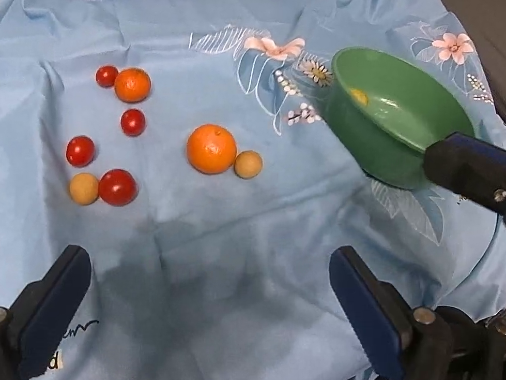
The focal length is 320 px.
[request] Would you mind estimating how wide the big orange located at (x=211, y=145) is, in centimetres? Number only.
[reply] 4.5
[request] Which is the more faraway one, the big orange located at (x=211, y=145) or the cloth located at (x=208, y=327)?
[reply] big orange
